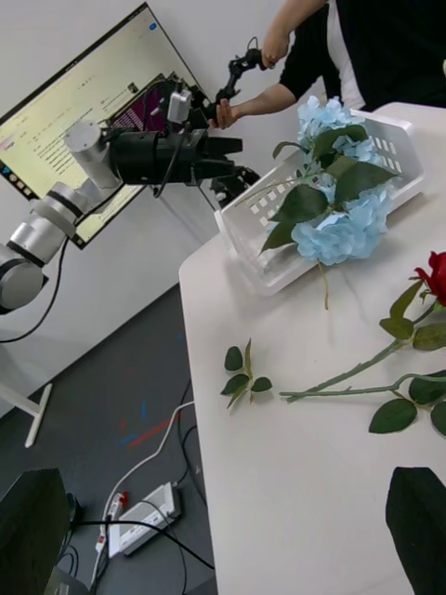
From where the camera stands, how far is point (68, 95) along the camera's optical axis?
68.33 inches

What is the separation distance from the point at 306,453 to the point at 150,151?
500 millimetres

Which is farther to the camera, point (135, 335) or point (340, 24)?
point (135, 335)

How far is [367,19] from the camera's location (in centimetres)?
106.9

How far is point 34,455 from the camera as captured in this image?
8.250 ft

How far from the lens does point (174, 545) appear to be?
138.4 cm

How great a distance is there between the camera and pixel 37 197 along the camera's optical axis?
1.74 meters

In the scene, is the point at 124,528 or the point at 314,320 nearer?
the point at 314,320

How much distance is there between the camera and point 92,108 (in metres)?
1.79

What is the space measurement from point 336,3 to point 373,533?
136.4 cm

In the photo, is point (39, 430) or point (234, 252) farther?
point (39, 430)

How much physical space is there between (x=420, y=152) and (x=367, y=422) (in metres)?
0.45

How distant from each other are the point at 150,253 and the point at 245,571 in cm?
237.2

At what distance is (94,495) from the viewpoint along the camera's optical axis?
6.074 ft

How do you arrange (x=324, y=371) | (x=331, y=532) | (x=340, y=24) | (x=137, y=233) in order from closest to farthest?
(x=331, y=532), (x=324, y=371), (x=340, y=24), (x=137, y=233)

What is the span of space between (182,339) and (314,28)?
1.70 meters

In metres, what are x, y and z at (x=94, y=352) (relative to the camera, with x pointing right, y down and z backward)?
(-1.019, 0.445, -2.999)

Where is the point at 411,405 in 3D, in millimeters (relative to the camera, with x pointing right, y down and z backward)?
(220, 122, -413)

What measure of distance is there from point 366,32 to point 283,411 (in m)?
1.17

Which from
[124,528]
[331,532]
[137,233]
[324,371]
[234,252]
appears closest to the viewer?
[331,532]

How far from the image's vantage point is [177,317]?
253.2cm

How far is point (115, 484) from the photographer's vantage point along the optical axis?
1809mm

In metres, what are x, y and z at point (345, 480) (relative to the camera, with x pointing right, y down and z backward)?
(0.144, 0.205, -0.410)
